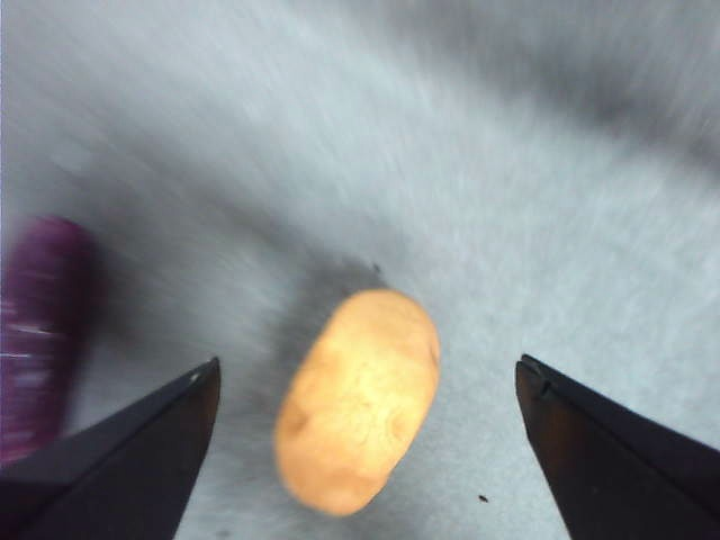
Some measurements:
the purple eggplant L/R of the jaws: left
the potato depth estimate (centimeters): 19.5
lens-to-purple eggplant distance (centimeters): 22.6
claw alignment to the potato (centimeters; count right and down as positive): (-0.4, +4.2)
